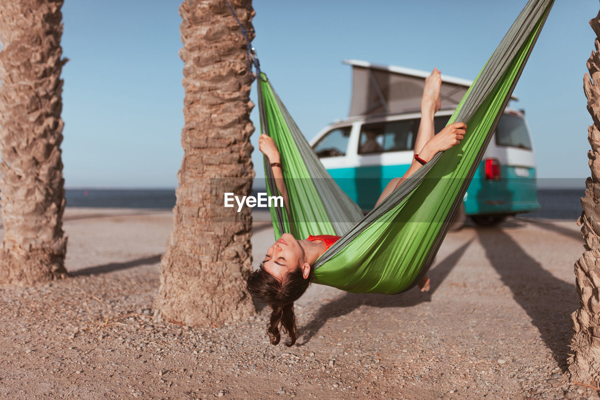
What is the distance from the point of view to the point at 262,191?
312 cm

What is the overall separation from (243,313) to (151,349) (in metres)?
0.75

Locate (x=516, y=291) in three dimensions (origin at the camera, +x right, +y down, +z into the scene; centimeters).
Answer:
(210, 89, 397)

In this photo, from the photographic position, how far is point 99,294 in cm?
372

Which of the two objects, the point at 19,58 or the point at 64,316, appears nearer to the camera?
the point at 64,316

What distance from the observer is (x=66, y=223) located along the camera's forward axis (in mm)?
9750

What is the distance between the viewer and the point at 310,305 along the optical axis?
12.0 ft

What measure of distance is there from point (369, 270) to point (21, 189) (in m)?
3.42

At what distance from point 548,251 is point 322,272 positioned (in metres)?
5.24

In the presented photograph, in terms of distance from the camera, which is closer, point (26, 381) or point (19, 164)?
point (26, 381)

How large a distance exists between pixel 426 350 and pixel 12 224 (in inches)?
151

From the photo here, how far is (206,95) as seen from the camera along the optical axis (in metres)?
2.99

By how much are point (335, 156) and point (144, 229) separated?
4.75 meters

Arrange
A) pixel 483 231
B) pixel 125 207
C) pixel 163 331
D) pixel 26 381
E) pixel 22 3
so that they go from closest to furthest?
pixel 26 381, pixel 163 331, pixel 22 3, pixel 483 231, pixel 125 207

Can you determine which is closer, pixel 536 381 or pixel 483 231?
pixel 536 381

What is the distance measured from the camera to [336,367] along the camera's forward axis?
7.87ft

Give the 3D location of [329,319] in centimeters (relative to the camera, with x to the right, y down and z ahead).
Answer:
(24, 94, 323)

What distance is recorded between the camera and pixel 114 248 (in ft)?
21.3

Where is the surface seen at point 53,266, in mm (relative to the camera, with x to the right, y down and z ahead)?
(-2397, 648, 3980)

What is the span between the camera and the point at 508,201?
6637 mm

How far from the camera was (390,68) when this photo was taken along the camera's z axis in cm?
725

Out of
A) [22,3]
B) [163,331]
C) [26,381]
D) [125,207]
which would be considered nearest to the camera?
[26,381]

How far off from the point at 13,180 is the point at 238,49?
258cm
